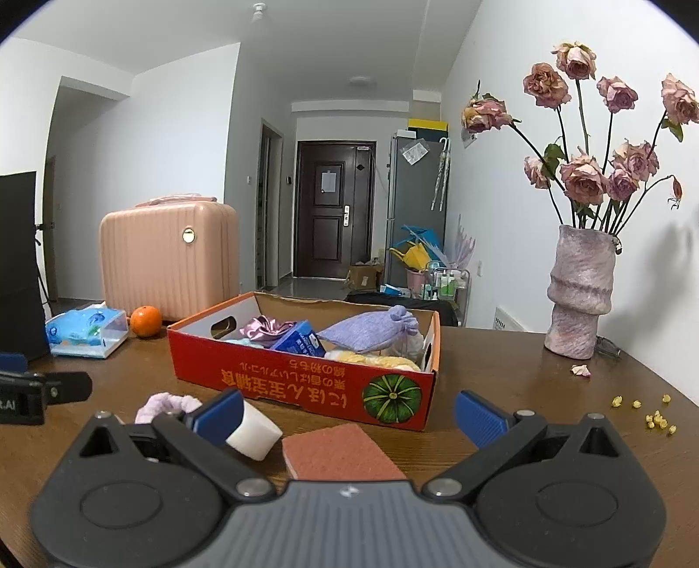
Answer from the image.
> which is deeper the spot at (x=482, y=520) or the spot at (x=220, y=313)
spot at (x=220, y=313)
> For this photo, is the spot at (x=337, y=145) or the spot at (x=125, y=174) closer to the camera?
spot at (x=125, y=174)
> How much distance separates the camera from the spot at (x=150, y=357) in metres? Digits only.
0.443
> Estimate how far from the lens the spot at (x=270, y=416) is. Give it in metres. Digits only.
0.333
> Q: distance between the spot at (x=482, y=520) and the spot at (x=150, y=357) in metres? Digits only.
0.523
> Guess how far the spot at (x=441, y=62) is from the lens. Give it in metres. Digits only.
2.301
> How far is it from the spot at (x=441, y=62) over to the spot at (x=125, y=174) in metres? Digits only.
3.359
